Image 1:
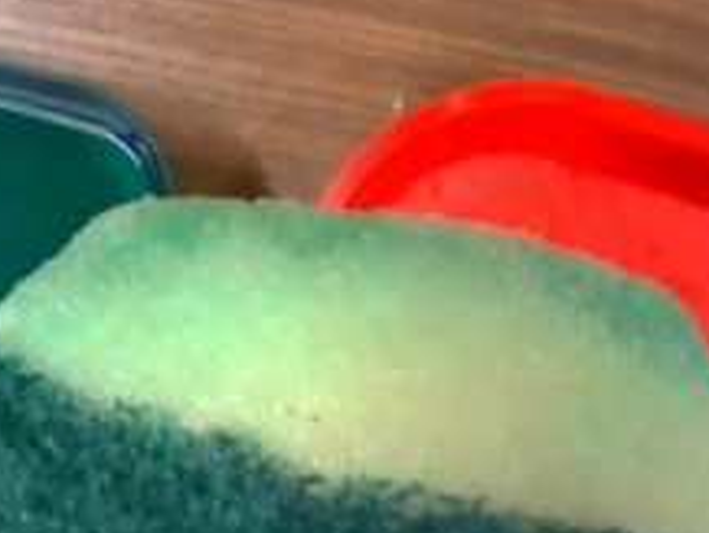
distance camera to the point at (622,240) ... 242 mm
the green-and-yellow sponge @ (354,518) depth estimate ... 53 mm
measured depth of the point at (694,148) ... 228 mm
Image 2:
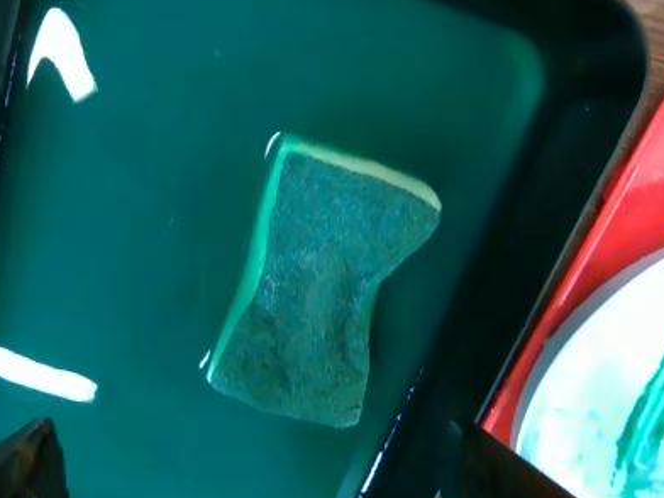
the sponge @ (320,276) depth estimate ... 179 mm
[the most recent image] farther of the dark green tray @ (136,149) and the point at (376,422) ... The point at (376,422)
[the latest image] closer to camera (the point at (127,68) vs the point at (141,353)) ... The point at (127,68)
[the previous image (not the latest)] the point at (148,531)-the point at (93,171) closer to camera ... The point at (148,531)
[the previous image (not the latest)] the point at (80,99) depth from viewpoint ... 234 mm
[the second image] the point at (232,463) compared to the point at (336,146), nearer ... The point at (336,146)
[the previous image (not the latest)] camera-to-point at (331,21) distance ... 237 mm
